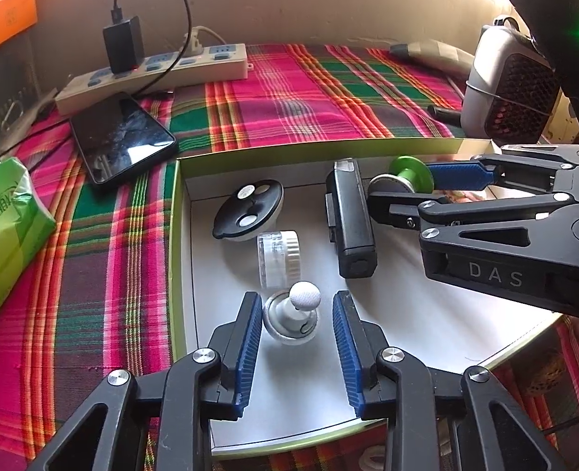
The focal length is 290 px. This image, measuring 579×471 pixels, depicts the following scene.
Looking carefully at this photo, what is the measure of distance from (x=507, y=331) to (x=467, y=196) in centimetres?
9.9

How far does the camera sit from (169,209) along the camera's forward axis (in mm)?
171

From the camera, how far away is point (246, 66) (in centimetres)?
28.9

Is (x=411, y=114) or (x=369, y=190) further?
(x=411, y=114)

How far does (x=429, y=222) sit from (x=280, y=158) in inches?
3.67

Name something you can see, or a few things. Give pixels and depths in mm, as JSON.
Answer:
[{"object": "phone", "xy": [121, 137], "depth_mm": 206}, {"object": "white cap", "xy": [278, 255], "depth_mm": 126}]

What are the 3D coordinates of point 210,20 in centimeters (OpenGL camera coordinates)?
(-12.8, 33.7, -35.2)

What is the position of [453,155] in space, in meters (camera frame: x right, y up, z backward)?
(0.127, 0.061, -0.193)

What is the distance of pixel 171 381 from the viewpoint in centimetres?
6.7

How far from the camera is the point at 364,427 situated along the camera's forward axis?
77 mm

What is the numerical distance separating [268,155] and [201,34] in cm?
30.9

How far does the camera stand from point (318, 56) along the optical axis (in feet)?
1.195

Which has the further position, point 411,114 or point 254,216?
point 411,114

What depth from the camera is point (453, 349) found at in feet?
0.412

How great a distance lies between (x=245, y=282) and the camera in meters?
0.145

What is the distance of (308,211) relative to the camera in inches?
6.89

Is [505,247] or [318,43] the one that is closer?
[505,247]
